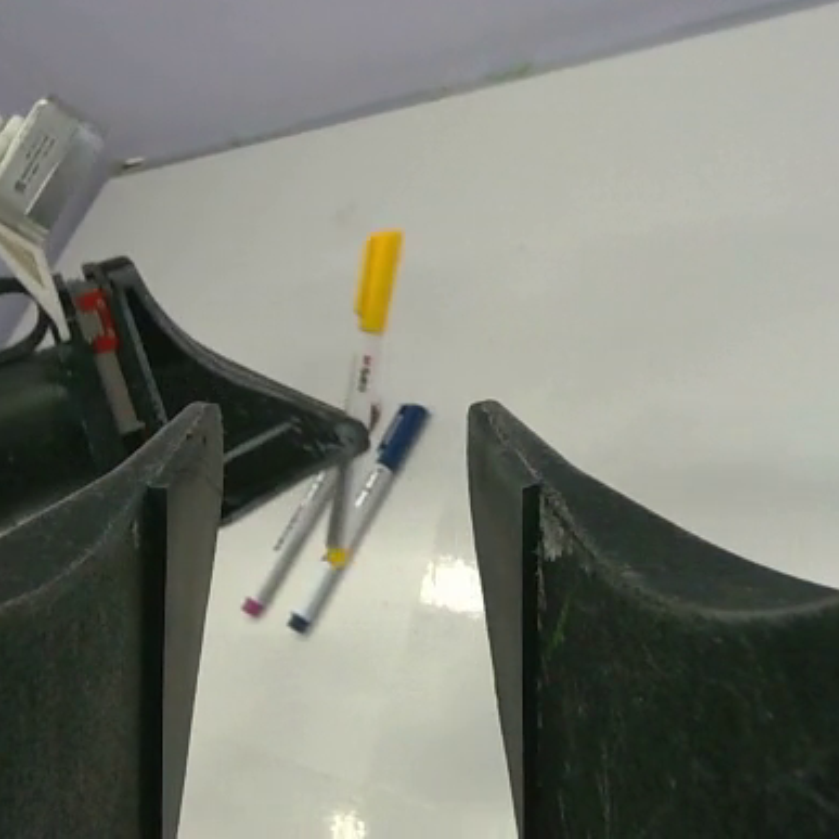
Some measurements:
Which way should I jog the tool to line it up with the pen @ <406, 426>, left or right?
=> Right
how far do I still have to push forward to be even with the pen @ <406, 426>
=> 0.180 meters
